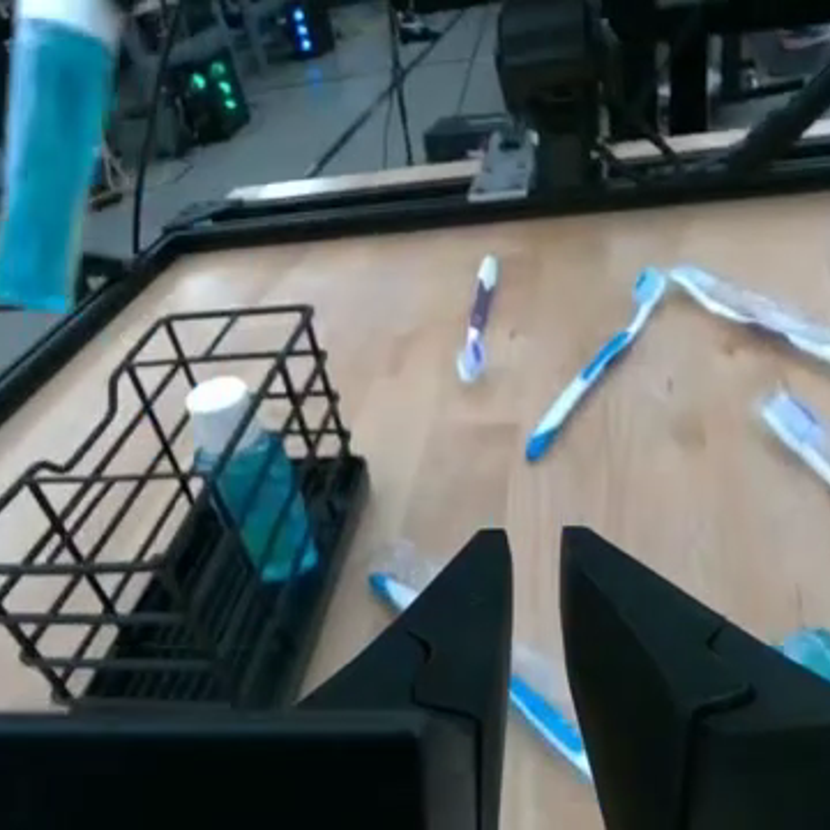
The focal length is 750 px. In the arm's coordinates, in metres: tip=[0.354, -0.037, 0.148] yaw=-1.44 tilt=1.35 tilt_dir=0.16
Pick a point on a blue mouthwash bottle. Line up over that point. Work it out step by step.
Blue mouthwash bottle: at (61, 93)
Going straight down, the gripper lands: below the image
Gap right in the image ≈ -0.104 m
Gap up in the image ≈ 0.120 m
Image right, in the arm's axes = (cos(yaw), sin(yaw)) = (cos(-1.44), sin(-1.44)) = (0.130, -0.991)
Image up, in the arm's axes = (-sin(yaw), cos(yaw)) = (0.991, 0.130)
Move = gap right × image right + gap up × image up = -0.104 × (0.130, -0.991) + 0.120 × (0.991, 0.130) = (0.105, 0.119) m
Goal = tip + move = (0.354, -0.037) + (0.105, 0.119) = (0.459, 0.082) m
Distance to move = √(0.105² + 0.119²) = 0.159 m
Already lined up (within 0.02 m)? 0.159 ≥ 0.02, so no
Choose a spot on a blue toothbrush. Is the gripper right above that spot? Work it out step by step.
Blue toothbrush: at (649, 287)
Going straight down, the gripper lands: below the image
Gap right in the image ≈ 0.094 m
Gap up in the image ≈ 0.367 m
Image right, in the arm's axes = (cos(yaw), sin(yaw)) = (cos(-1.44), sin(-1.44)) = (0.130, -0.991)
Image up, in the arm's axes = (-sin(yaw), cos(yaw)) = (0.991, 0.130)
Move = gap right × image right + gap up × image up = 0.094 × (0.130, -0.991) + 0.367 × (0.991, 0.130) = (0.376, -0.045) m
Goal = tip + move = (0.354, -0.037) + (0.376, -0.045) = (0.730, -0.082) m
Distance to move = √(0.376² + (-0.045)²) = 0.379 m
Lined up (within 0.02 m)? 0.379 ≥ 0.02, so no
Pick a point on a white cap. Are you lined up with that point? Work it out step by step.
White cap: at (217, 402)
Going straight down, the gripper lands: below the image
Gap right in the image ≈ -0.104 m
Gap up in the image ≈ 0.144 m
Image right, in the arm's axes = (cos(yaw), sin(yaw)) = (cos(-1.44), sin(-1.44)) = (0.130, -0.991)
Image up, in the arm's axes = (-sin(yaw), cos(yaw)) = (0.991, 0.130)
Move = gap right × image right + gap up × image up = -0.104 × (0.130, -0.991) + 0.144 × (0.991, 0.130) = (0.129, 0.122) m
Goal = tip + move = (0.354, -0.037) + (0.129, 0.122) = (0.483, 0.085) m
Distance to move = √(0.129² + 0.122²) = 0.178 m
Lined up (within 0.02 m)? 0.178 ≥ 0.02, so no
